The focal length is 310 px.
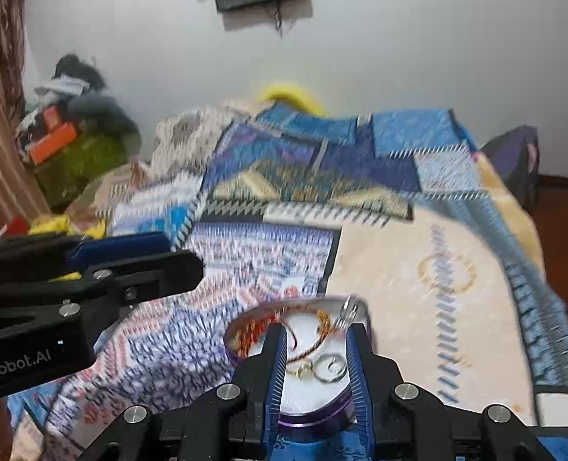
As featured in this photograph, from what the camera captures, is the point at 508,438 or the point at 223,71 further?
the point at 223,71

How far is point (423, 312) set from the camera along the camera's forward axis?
0.215 meters

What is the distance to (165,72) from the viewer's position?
4.656 ft

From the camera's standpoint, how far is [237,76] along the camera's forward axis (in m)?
1.384

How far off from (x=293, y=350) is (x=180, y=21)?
1640 mm

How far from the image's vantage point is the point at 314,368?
0.584ft

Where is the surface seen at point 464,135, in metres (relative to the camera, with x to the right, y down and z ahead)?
(0.403, -0.226, 0.590)

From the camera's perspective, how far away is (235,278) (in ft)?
0.958

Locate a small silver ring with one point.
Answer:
(350, 309)

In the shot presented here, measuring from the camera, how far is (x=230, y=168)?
1.702 feet

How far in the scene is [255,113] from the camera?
0.762 m

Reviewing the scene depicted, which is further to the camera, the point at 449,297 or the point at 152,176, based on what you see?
the point at 152,176

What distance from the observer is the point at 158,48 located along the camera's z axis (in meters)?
1.335

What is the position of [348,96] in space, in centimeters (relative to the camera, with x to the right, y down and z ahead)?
(28.9, -63.8, 133.3)

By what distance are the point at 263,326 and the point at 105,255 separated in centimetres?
12.3

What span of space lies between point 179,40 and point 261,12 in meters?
0.451

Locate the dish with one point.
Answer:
(317, 376)

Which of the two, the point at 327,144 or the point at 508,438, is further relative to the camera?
the point at 327,144

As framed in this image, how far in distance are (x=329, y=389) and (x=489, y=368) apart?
0.113 metres
